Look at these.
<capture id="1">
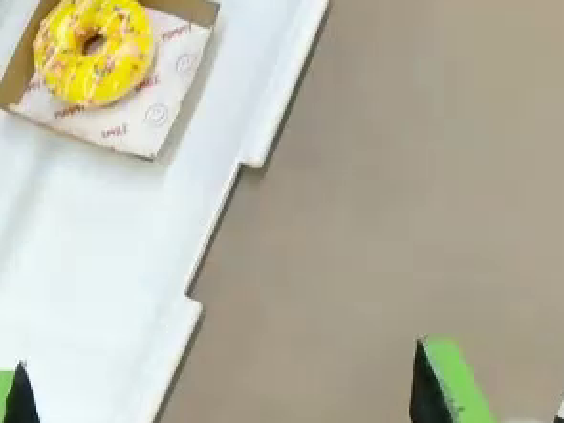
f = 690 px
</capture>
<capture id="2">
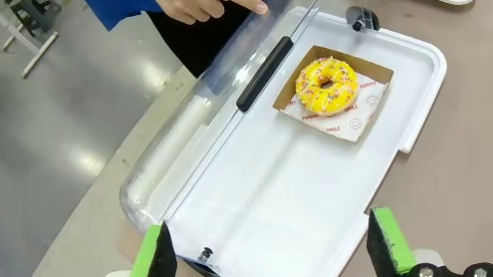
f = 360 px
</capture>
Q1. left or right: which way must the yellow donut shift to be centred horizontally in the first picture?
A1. right

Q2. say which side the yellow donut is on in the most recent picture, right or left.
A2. right

